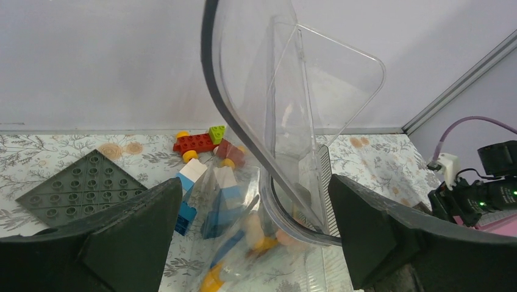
How far forward along the approach axis does the dark grey studded baseplate at (92, 185) sit relative to the gripper's fingertips? In m, please.

0.139

Should the end effector go left or right so it's aligned with the dark grey studded baseplate at (92, 185)?

left

